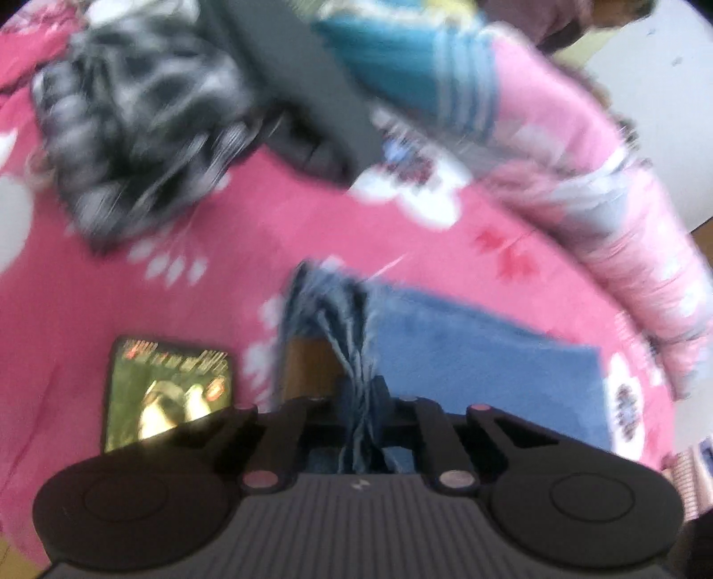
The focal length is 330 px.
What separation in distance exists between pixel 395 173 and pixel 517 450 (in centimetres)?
35.4

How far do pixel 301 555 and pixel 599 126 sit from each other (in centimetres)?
60.3

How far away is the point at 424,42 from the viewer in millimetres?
319

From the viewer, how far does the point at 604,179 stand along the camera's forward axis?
1.347ft

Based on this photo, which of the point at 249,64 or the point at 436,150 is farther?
the point at 436,150

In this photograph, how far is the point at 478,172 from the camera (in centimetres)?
45.0

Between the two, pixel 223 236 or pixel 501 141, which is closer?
pixel 223 236

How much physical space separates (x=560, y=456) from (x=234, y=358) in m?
0.17

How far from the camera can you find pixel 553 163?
0.42 m

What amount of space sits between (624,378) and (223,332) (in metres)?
0.69

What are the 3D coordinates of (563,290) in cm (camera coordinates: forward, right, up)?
(47.4, 33.0, 2.6)

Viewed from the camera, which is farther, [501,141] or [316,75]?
[501,141]

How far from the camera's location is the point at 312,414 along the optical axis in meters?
0.09

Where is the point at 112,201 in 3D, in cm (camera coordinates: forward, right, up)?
(15.9, -15.4, 6.5)

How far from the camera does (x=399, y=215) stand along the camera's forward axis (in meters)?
0.34

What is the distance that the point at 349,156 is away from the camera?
0.920 ft

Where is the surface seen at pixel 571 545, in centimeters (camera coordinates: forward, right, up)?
(3.6, 3.5, -4.0)

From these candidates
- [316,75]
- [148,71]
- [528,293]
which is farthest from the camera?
[528,293]

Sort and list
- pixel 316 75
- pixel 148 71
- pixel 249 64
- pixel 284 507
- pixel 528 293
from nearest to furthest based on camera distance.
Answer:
pixel 284 507 < pixel 148 71 < pixel 249 64 < pixel 316 75 < pixel 528 293

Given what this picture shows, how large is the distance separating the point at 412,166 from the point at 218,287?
0.30 meters

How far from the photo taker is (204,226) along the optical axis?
0.21 meters

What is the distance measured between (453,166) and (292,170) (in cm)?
27.5

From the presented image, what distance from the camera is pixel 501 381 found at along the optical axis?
0.28 metres
